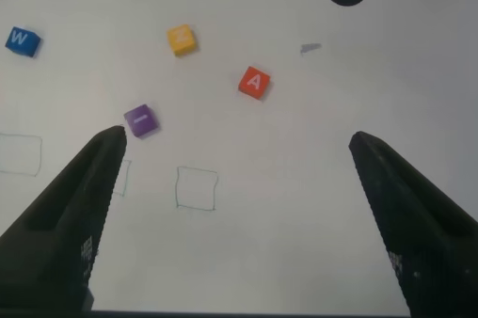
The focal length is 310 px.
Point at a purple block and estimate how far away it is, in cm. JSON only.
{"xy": [139, 119], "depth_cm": 37.1}
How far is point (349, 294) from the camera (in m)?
0.355
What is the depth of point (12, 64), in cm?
40.1
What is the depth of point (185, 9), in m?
0.410
